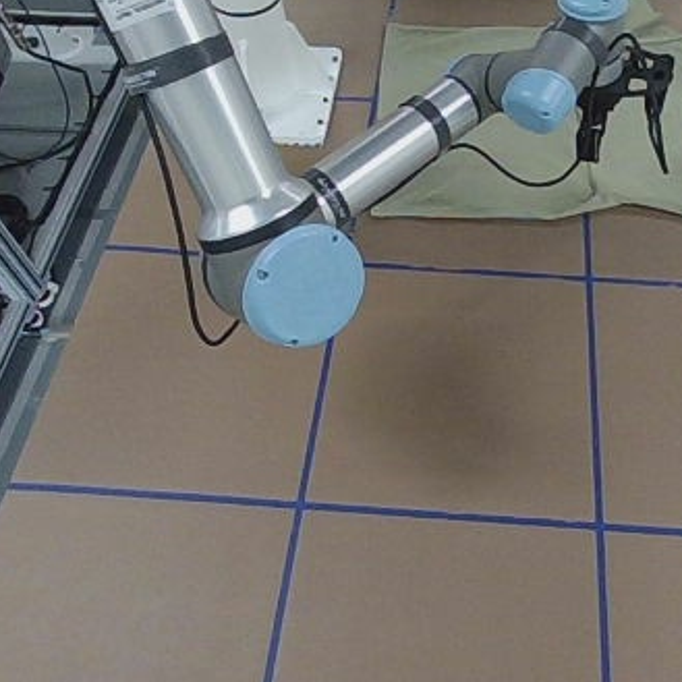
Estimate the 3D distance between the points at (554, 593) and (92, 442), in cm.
66.3
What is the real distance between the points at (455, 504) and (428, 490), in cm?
4.1
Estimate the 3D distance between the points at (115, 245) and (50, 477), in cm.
40.0
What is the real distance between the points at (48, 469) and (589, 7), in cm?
92.6
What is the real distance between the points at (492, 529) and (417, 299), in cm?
38.2
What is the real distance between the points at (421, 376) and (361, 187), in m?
0.354
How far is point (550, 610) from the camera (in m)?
0.948
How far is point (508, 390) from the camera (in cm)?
112.2
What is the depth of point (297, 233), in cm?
67.1
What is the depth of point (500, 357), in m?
1.153
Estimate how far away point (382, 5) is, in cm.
165.5
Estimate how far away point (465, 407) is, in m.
1.105
